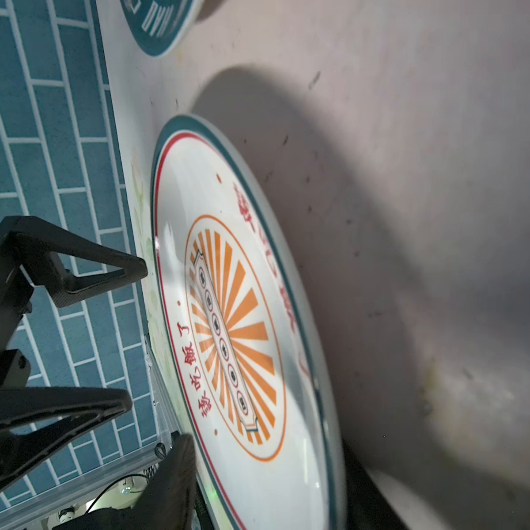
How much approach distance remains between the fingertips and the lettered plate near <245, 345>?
33 mm
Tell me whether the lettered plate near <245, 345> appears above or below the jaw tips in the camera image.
above
